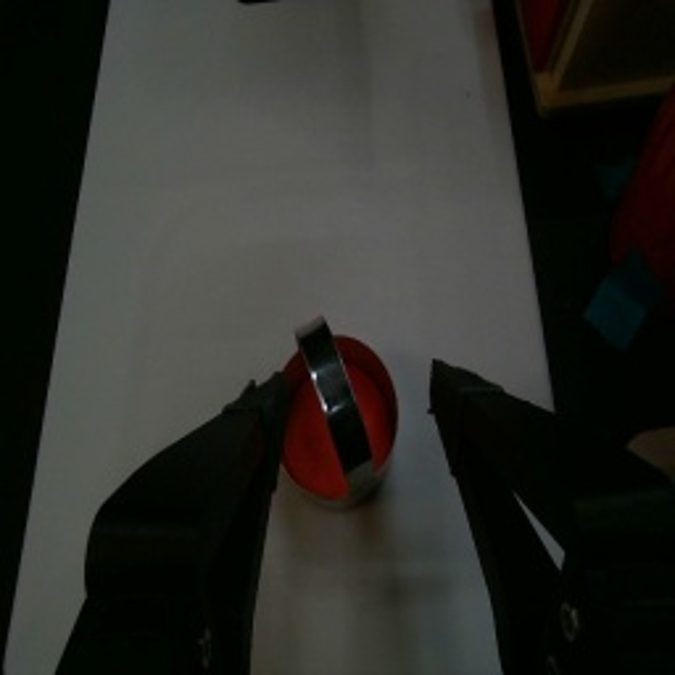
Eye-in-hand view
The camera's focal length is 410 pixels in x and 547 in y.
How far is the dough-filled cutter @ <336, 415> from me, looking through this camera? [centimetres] Approximately 14.1 centimeters.
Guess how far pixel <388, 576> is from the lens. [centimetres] Approximately 19.4 centimeters.
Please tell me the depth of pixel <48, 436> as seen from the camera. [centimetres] Approximately 22.3 centimeters.
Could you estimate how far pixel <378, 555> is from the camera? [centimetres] Approximately 19.6 centimeters.
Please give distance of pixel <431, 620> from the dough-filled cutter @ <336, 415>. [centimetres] Approximately 10.0 centimeters.
